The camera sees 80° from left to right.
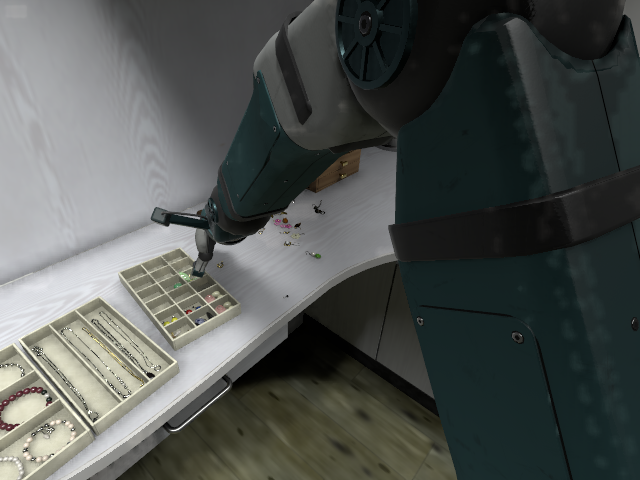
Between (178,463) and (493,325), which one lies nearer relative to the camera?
(493,325)

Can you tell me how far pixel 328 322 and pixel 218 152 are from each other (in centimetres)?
85.3

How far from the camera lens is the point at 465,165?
0.391 ft

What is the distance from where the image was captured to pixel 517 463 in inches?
5.14

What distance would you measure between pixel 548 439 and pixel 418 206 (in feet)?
0.276

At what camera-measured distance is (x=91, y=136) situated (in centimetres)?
69.9

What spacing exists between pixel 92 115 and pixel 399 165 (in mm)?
720

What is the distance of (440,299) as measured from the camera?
145 mm

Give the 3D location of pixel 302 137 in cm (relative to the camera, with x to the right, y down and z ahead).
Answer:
(-1.0, -5.8, 21.8)

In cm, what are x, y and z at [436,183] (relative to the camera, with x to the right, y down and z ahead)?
(4.0, -1.9, 13.2)

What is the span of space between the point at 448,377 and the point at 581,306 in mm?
60

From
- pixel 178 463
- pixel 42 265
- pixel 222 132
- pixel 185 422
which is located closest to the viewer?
pixel 185 422

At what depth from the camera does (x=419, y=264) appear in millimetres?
150

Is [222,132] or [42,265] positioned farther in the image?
[222,132]

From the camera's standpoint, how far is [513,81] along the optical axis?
0.343 ft

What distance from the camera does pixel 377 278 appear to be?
1252 millimetres

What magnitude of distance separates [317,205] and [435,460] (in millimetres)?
903

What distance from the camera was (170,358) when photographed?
55.1 cm

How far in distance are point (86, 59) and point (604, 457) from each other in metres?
0.801

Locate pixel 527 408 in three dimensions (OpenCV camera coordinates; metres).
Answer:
(0.065, 0.053, 0.121)

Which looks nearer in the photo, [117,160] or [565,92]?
[565,92]

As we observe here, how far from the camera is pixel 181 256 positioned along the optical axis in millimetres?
772

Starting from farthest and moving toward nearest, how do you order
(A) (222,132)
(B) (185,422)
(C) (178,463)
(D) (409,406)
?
1. (D) (409,406)
2. (C) (178,463)
3. (A) (222,132)
4. (B) (185,422)
